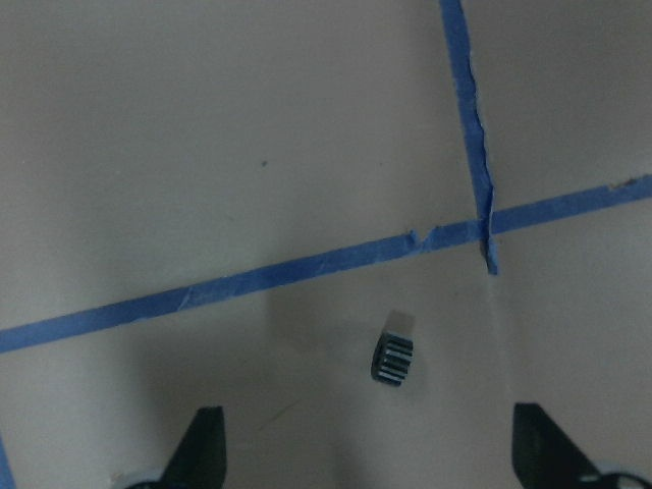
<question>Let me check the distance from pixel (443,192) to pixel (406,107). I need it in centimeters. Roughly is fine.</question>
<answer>4 cm or so.</answer>
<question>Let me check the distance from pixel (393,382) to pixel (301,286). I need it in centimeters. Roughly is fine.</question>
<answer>5 cm or so.</answer>
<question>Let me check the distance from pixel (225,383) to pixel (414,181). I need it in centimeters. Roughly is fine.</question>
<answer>11 cm or so.</answer>
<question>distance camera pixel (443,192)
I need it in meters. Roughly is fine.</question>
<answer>It's roughly 0.19 m from the lens.</answer>
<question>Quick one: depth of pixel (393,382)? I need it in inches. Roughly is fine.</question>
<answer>Estimated at 8 in.</answer>
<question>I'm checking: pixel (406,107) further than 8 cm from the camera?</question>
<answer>yes</answer>
